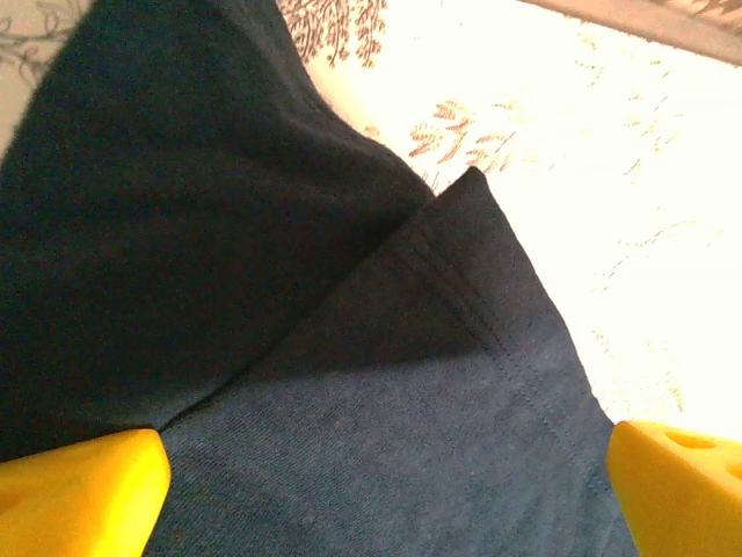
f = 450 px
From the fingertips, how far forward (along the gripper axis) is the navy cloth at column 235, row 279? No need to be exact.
Close to 2 cm.
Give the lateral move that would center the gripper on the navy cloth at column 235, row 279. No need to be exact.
3 cm left or so.
